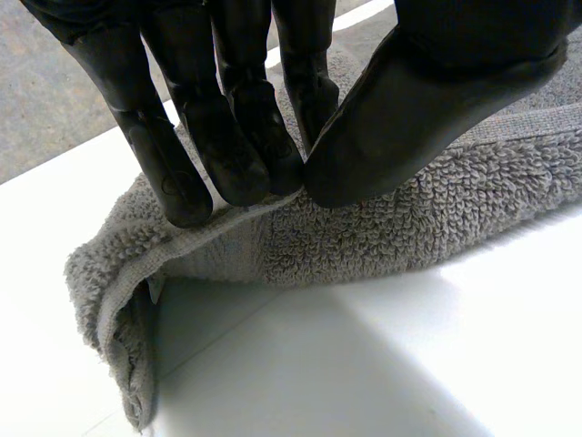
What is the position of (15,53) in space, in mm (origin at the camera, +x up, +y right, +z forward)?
(227, -372, 477)

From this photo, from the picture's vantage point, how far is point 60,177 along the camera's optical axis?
46.5 centimetres

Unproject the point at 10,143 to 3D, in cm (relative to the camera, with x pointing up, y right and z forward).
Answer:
(11.2, -40.4, 50.8)

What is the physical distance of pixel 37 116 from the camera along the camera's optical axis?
1.680 ft

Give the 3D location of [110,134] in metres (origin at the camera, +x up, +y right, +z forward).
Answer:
(0.133, -0.276, 0.541)

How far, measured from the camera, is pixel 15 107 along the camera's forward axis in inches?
19.56

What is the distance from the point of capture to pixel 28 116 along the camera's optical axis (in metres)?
0.507

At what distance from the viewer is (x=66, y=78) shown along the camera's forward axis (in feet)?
1.685

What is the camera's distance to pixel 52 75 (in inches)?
19.85

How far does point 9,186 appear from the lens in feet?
1.610

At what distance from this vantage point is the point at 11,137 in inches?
19.91

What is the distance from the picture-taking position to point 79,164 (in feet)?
1.574
